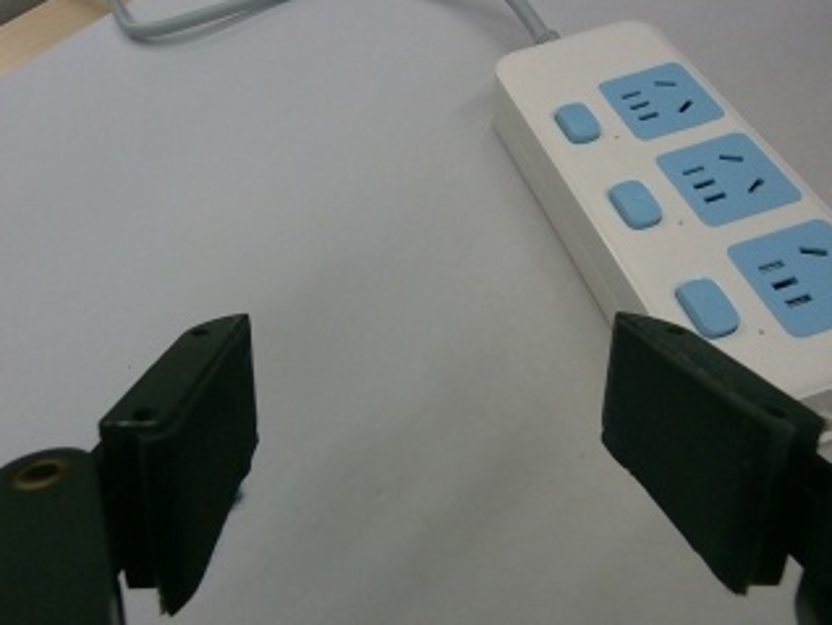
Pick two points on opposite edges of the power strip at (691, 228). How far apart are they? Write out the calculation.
Real size ≈ 7.9 cm
Edges: (605, 311), (772, 152)
Size in pixels = √((772 - 605)² + (311 - 152)²) = 231 px
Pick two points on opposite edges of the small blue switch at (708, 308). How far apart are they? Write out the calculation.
Real size ≈ 1.8 cm
Edges: (691, 280), (724, 333)
Size in pixels = √((724 - 691)² + (333 - 280)²) = 62 px
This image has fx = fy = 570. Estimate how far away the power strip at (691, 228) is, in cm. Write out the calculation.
Distance = focal length · real size / size in pixels = 570 · 7.9 / 231 = 19.5 cm
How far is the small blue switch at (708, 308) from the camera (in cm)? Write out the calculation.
Distance = focal length · real size / size in pixels = 570 · 1.8 / 62 = 16.5 cm
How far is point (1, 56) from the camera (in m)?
0.350
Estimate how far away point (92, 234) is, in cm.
24.9
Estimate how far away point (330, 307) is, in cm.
21.7
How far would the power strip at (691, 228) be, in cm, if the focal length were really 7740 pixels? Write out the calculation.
Distance = focal length · real size / size in pixels = 7740 · 7.9 / 231 = 264.7 cm
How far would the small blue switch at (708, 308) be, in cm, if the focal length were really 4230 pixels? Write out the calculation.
Distance = focal length · real size / size in pixels = 4230 · 1.8 / 62 = 122.8 cm
